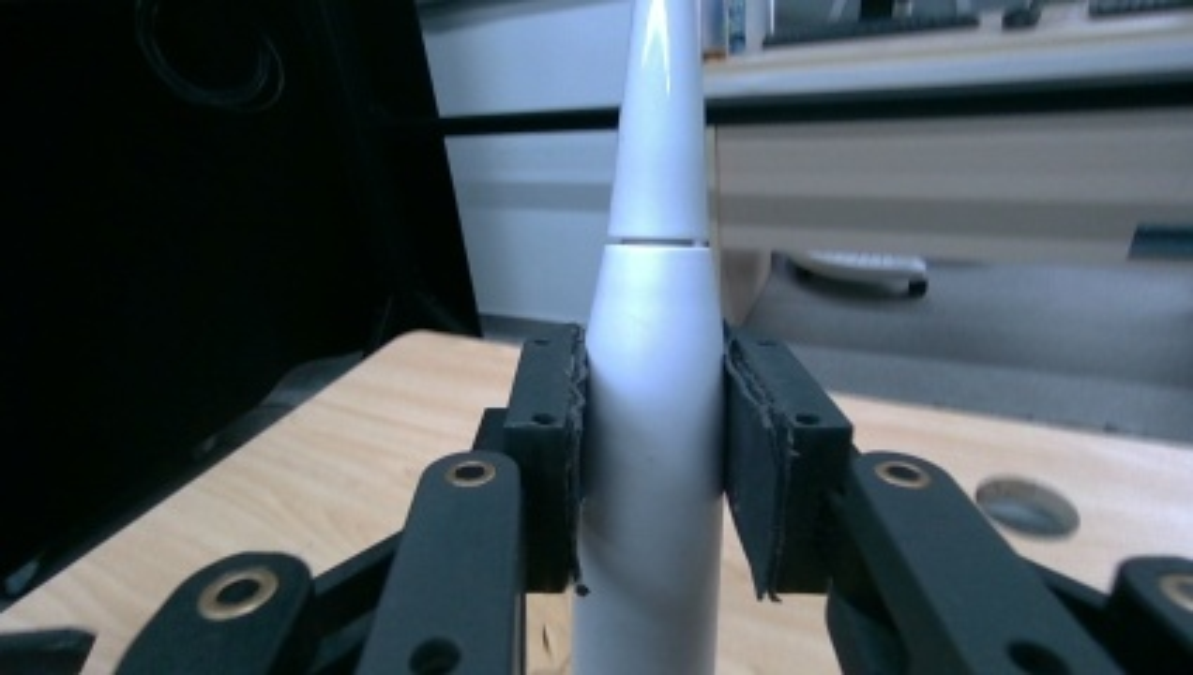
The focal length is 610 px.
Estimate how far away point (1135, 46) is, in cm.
88.5
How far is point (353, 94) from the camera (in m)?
1.278
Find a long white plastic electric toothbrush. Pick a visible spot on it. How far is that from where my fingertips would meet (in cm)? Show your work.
Where the fingertips would meet: pixel (643, 372), depth ≈ 11.2 cm
Long white plastic electric toothbrush: pixel (651, 451), depth ≈ 9.3 cm
Forward = object depth − fingertip depth = 9.3 − 11.2 = -1.9 cm
Right of the fingertips ≈ 0.0 cm
Down from the fingertips ≈ 1.1 cm
Distance = √(forward² + right² + down²) = √((-1.9)² + 0.0² + 1.1²) = 2.2 cm
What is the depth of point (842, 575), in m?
0.071
